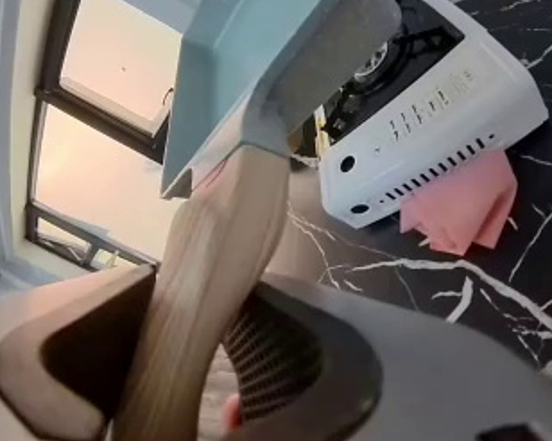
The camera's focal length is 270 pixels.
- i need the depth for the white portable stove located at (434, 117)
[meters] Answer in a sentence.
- The depth of the white portable stove located at (434, 117) is 0.260 m.
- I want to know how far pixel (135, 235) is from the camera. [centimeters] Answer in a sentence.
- The depth of pixel (135, 235) is 262.2 cm.
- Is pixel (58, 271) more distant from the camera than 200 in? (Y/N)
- N.
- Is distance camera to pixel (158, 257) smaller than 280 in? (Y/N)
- Y.
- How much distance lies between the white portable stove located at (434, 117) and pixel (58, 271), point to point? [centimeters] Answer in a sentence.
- The 3D distance between the white portable stove located at (434, 117) and pixel (58, 271) comes to 411.4 cm.
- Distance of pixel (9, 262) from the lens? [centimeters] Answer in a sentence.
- The camera sees pixel (9, 262) at a depth of 278.2 cm.
